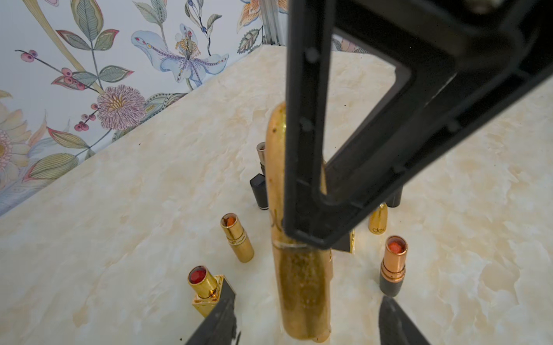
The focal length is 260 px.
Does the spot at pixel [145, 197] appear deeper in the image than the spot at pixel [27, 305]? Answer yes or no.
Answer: yes
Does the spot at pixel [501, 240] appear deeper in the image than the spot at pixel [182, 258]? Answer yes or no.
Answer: no
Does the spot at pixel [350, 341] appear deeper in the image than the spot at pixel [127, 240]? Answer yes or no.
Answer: no
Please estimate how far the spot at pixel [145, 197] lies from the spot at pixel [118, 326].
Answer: 16.6 cm
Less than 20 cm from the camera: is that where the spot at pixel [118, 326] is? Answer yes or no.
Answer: no
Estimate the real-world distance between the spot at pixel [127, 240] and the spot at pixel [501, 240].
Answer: 42.3 cm
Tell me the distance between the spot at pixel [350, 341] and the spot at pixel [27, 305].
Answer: 33.7 cm
